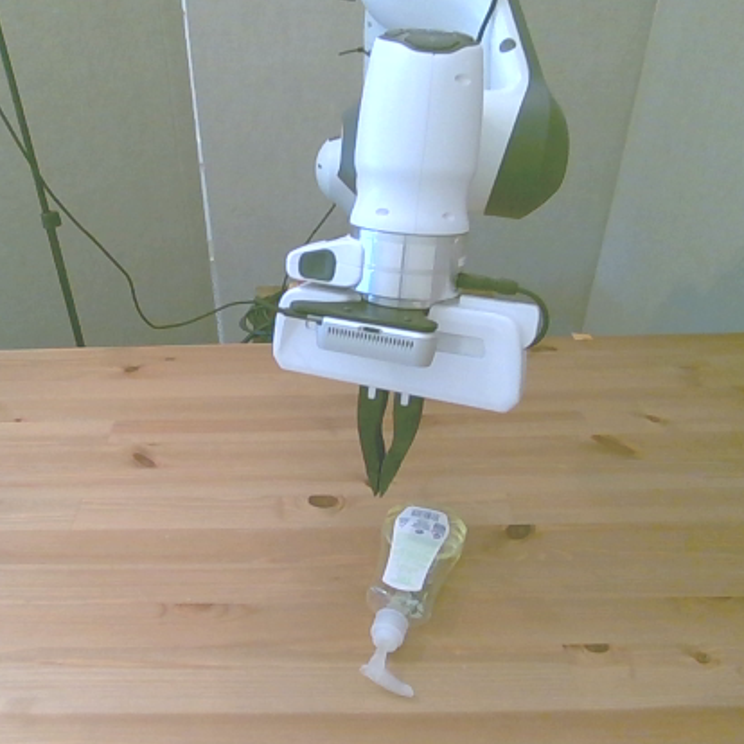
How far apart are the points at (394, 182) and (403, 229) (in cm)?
3.2
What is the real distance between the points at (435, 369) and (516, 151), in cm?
17.8
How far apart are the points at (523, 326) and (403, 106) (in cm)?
17.4
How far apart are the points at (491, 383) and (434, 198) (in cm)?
14.0
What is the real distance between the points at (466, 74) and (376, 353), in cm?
20.3
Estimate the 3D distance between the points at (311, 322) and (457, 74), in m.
0.206
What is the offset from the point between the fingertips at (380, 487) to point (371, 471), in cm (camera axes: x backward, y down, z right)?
1.4, -1.5, -0.9
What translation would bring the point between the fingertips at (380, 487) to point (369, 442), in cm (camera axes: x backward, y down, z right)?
2.1, -4.0, -1.2
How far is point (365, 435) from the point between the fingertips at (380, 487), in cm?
5.3
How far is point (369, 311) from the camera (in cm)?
52.8
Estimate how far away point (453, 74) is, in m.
0.453
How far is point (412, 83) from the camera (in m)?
0.454
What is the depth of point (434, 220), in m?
0.483
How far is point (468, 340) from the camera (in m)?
0.516
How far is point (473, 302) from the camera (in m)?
0.511
